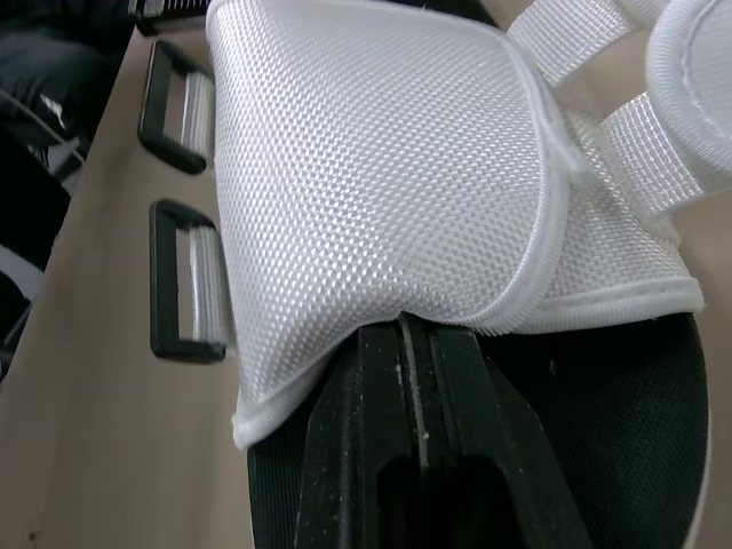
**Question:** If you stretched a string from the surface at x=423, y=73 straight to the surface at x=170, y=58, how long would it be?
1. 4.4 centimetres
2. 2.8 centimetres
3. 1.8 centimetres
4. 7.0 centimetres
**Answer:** 4.

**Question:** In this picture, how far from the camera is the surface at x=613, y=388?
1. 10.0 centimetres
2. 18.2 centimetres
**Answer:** 1.

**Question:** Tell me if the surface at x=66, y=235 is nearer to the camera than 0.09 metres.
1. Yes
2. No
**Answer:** 2.

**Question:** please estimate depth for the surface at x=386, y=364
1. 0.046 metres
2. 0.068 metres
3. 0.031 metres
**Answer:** 2.

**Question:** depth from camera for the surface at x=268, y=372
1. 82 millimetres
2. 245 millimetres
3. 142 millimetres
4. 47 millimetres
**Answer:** 1.

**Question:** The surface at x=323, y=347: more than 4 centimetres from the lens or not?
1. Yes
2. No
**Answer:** 1.

